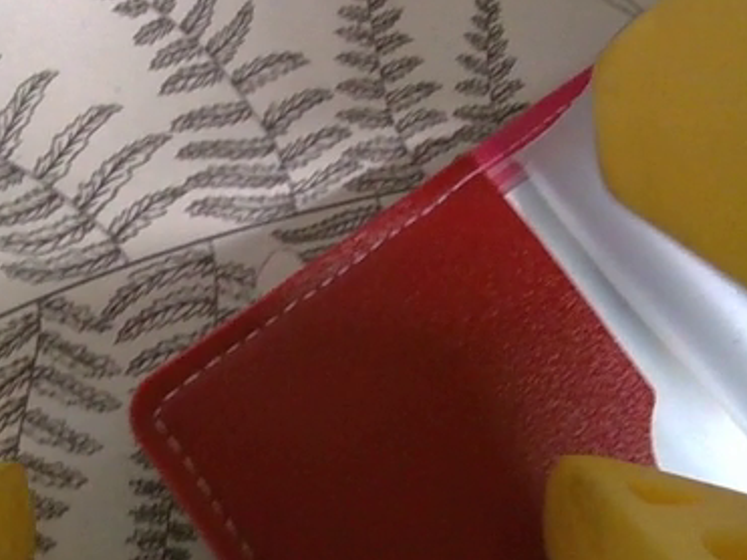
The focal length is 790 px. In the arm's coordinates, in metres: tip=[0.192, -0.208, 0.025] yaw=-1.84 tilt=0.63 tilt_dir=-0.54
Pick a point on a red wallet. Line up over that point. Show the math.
Red wallet: pixel (357, 442)
Spot straight below the gripper: (276, 477)
Error right in the image: about 0.011 m
Error up in the image: about 0.004 m
Image right, in the arm's axes = (cos(yaw), sin(yaw)) = (cos(-1.84), sin(-1.84)) = (-0.266, -0.964)
Image up, in the arm's axes = (-sin(yaw), cos(yaw)) = (0.964, -0.266)
Move = error right * image right + error up * image up = 0.011 * (-0.266, -0.964) + 0.004 * (0.964, -0.266) = (0.001, -0.012) m
Goal = tip + move = (0.192, -0.208) + (0.001, -0.012) = (0.193, -0.220) m
Distance to move = sqrt(0.001^2 + (-0.012)^2) = 0.012 m
Lined up before the move (within 0.02 m)? 0.012 < 0.02, so yes
